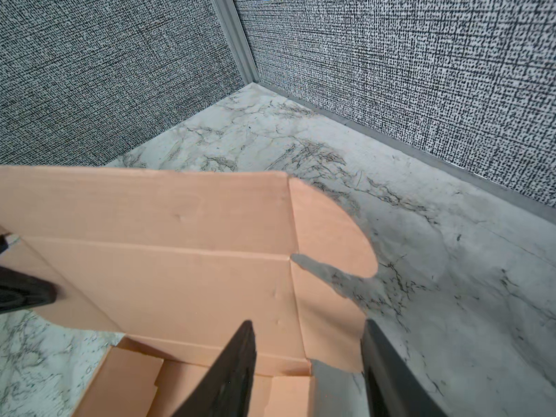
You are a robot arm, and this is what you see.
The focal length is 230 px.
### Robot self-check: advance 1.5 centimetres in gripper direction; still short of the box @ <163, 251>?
yes

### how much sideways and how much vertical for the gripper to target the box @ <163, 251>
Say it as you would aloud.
left seven centimetres and up two centimetres

